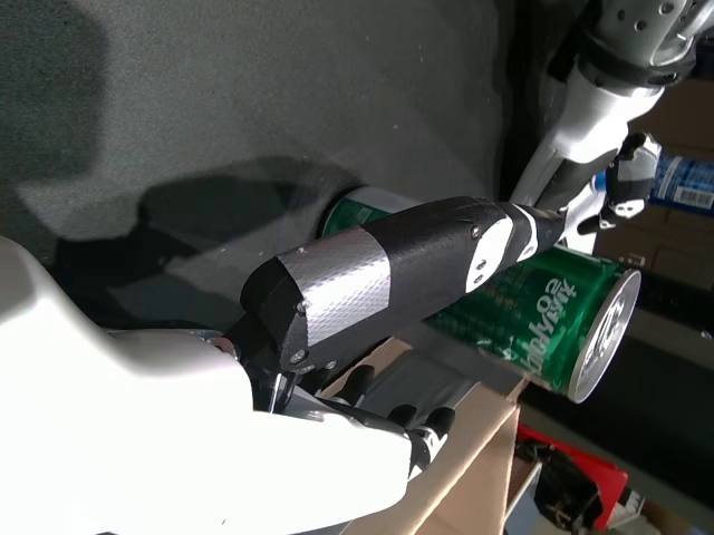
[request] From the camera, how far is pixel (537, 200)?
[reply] 32.3 cm.
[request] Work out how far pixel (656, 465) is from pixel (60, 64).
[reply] 344.2 cm.
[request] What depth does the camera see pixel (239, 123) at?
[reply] 16.7 cm.
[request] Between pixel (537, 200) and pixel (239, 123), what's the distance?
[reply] 23.6 cm.
